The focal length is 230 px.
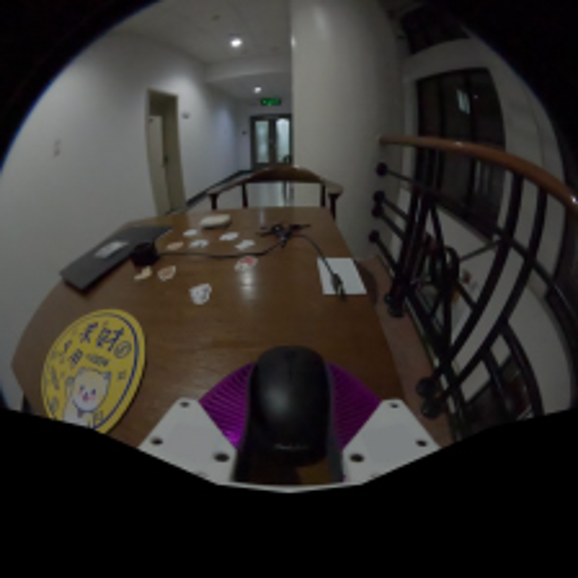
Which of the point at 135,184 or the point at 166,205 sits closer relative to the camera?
the point at 135,184

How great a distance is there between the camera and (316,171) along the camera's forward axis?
1.387 m

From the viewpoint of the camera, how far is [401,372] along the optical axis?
0.863m

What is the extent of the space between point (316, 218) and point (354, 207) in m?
0.969

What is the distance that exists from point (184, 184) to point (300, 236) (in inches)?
142.76

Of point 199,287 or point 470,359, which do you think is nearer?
point 199,287

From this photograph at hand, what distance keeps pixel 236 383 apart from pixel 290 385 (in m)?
0.029

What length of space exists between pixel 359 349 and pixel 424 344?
0.985 meters

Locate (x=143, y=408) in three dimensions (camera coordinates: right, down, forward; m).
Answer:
(-0.139, 0.115, 0.156)

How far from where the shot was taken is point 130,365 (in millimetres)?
193

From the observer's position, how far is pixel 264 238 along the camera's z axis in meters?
0.452

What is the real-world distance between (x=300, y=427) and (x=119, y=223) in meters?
2.553

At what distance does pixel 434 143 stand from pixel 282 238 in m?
0.699

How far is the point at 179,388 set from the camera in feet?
0.597

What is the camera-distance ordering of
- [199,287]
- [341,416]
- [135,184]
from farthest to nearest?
[135,184], [199,287], [341,416]

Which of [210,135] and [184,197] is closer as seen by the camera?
[184,197]

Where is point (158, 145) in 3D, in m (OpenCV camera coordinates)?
(-1.952, -2.126, 2.413)

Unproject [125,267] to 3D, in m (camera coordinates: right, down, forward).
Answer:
(-0.342, -0.044, 0.376)

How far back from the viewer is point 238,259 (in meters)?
0.382

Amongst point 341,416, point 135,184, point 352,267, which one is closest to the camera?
point 341,416

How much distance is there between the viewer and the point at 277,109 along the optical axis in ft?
15.754

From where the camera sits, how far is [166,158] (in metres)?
2.722

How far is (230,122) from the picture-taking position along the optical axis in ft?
14.952
